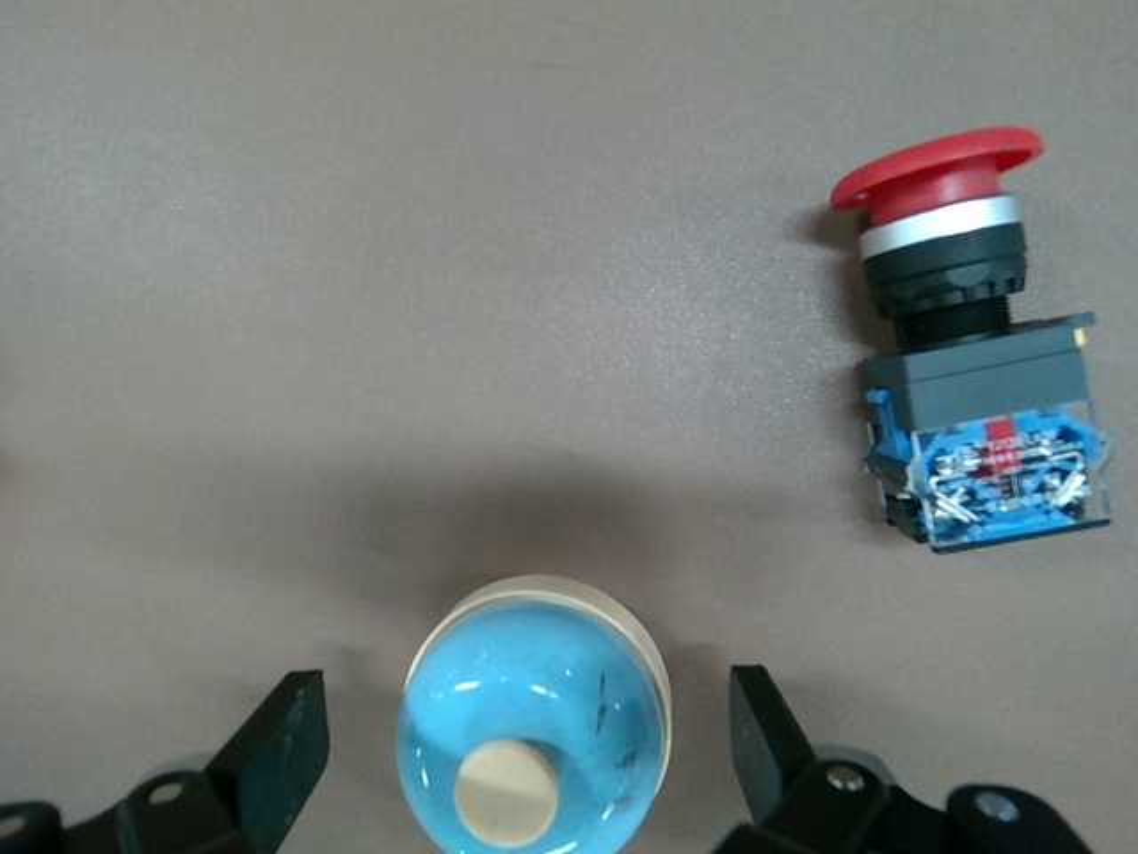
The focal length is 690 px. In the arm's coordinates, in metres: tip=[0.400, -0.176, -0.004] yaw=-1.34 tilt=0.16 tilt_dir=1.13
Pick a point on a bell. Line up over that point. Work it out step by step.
Bell: at (534, 741)
Spot straight below the gripper: (527, 680)
Gap right in the picture ≈ 0.006 m
Gap up in the picture ≈ 0.000 m
Picture right, in the arm's axes = (cos(yaw), sin(yaw)) = (cos(-1.34), sin(-1.34)) = (0.229, -0.973)
Picture up, in the arm's axes = (-sin(yaw), cos(yaw)) = (0.973, 0.229)
Move = gap right × picture right + gap up × picture up = 0.006 × (0.229, -0.973) + 0.000 × (0.973, 0.229) = (0.001, -0.006) m
Target = tip + move = (0.400, -0.176) + (0.001, -0.006) = (0.401, -0.182) m
Length of the move = √(0.001² + (-0.006)²) = 0.006 m
Lined up before moving (within 0.02 m)? 0.006 < 0.02, so yes
